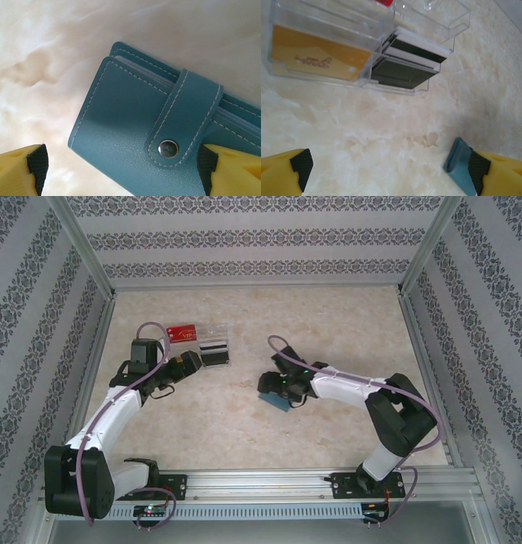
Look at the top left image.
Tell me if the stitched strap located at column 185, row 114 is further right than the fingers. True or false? True
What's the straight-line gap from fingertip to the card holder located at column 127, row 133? Roughly 1.0cm
